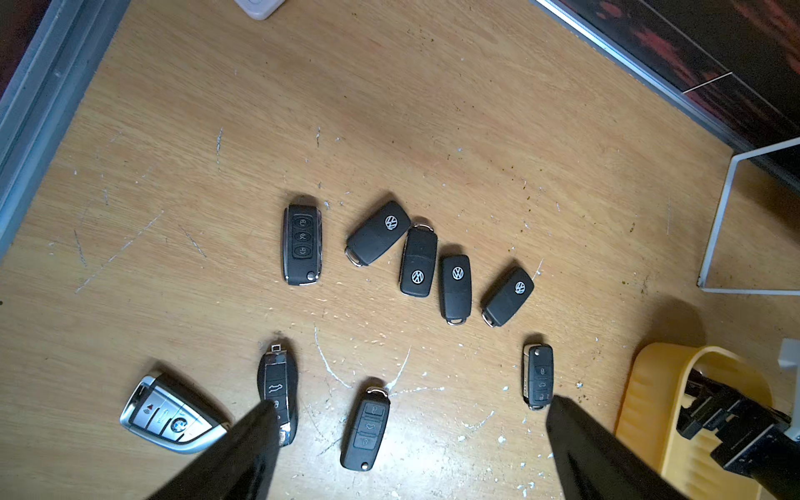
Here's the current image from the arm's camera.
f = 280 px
Relative to the jaws, the side-to-side position of the black car key at x=381, y=230 is 0.03 metres to the left.
Along where the gripper points, the separation between its tips and the black car key at x=381, y=230 is 0.19 metres.
